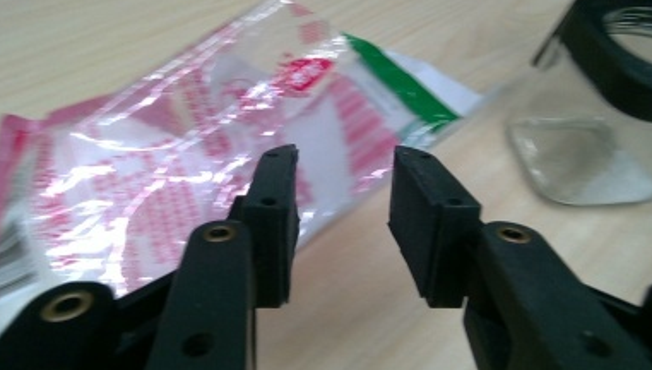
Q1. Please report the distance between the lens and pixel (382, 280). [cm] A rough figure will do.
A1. Around 18 cm.

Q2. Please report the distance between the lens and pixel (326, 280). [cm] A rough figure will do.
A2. That's 18 cm.

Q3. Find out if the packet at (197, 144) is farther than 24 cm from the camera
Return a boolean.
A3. False

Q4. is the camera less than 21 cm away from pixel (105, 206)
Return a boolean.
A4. True

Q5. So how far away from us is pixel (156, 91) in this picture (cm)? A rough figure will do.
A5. I'd say 16 cm.

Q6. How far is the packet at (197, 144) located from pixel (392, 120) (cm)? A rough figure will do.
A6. Somewhere around 8 cm.

